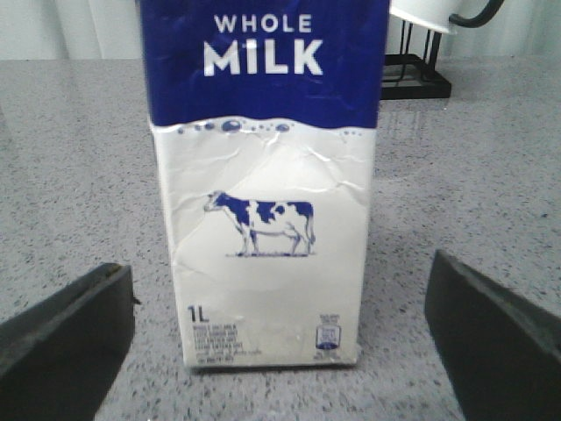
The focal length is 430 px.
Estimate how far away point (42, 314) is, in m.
0.072
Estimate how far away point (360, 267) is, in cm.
16.3
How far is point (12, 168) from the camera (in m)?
0.351
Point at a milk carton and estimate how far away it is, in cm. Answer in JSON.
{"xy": [264, 88], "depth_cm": 13.1}
